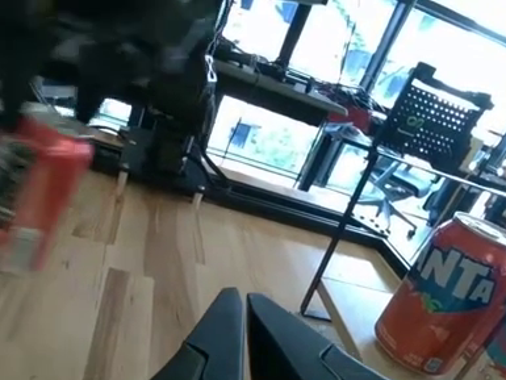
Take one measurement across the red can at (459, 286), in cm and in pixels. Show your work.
Real span ≈ 12.5 cm
Endpoints: (408, 366), (498, 227)
Span in pixels = √((498 − 408)² + (366 − 227)²) = 166 px
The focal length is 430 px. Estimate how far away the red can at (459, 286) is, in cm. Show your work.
Distance from the camera = focal length × real span ÷ span in pixels = 430 × 12.5 ÷ 166 = 32.4 cm
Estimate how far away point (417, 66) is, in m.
2.070
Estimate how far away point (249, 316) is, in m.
0.089
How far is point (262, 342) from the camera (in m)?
0.083
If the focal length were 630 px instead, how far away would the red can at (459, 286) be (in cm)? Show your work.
Distance from the camera = focal length × real span ÷ span in pixels = 630 × 12.5 ÷ 166 = 47.4 cm
